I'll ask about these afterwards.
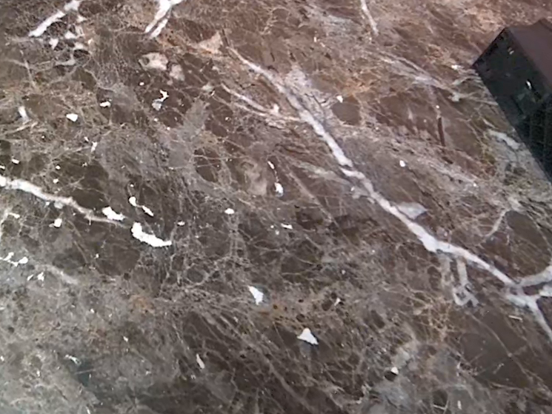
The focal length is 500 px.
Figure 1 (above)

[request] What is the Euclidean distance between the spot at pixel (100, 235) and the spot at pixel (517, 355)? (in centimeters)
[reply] 19.7 centimetres
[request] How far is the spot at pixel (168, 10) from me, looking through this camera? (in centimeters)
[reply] 30.0 centimetres
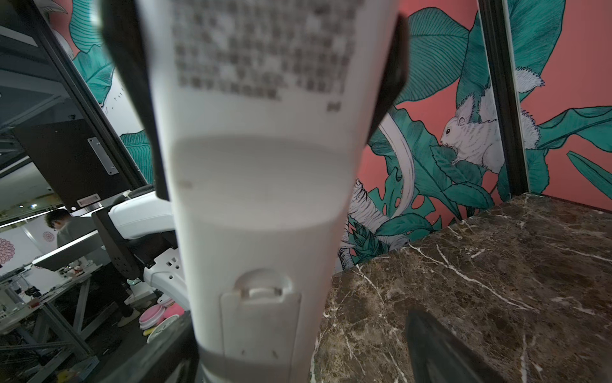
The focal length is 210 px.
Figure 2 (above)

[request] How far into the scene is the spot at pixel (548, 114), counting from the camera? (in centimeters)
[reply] 51.6 centimetres
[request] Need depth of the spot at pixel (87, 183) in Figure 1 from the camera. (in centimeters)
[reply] 24.9 centimetres
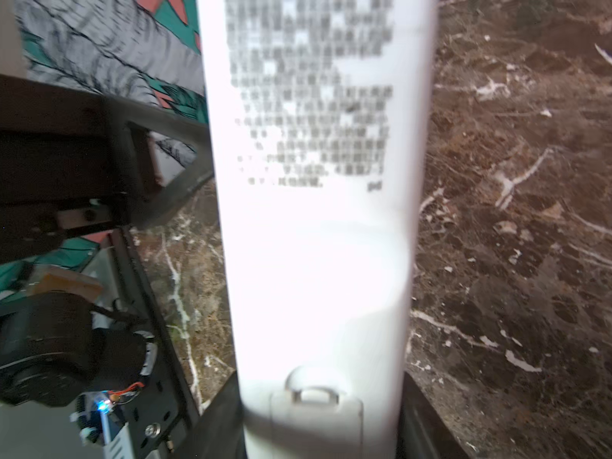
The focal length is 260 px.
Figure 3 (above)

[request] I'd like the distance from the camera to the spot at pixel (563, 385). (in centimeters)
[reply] 16.3 centimetres
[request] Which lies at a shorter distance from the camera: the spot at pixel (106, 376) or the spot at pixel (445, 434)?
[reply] the spot at pixel (445, 434)
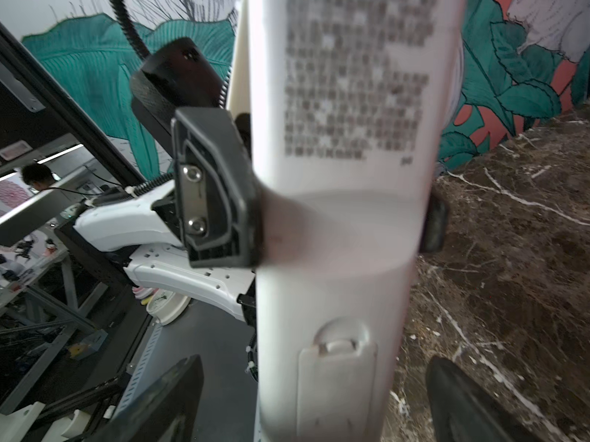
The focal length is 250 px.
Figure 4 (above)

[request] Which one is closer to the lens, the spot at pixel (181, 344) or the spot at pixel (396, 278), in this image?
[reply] the spot at pixel (396, 278)
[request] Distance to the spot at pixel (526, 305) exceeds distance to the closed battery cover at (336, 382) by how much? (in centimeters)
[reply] 21.6 centimetres
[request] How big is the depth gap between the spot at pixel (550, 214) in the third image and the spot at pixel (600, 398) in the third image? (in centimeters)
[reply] 5.5 centimetres
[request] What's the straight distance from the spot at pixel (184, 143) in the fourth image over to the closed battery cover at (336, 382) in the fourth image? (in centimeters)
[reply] 9.6 centimetres
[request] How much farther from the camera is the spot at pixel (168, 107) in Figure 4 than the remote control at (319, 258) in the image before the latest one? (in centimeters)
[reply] 12.1 centimetres
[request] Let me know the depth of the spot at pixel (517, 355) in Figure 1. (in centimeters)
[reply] 26.8 centimetres
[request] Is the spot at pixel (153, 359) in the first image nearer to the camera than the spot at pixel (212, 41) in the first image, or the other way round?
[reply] the spot at pixel (153, 359) in the first image
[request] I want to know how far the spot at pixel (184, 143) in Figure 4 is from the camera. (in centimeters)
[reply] 9.9 centimetres
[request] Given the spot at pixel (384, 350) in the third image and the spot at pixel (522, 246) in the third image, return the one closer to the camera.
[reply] the spot at pixel (384, 350) in the third image
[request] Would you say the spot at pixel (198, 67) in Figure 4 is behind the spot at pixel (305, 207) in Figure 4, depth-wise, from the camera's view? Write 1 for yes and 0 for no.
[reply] 1
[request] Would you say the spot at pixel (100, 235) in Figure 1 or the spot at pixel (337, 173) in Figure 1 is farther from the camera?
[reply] the spot at pixel (337, 173) in Figure 1
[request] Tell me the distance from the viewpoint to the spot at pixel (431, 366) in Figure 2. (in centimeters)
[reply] 7.9 centimetres
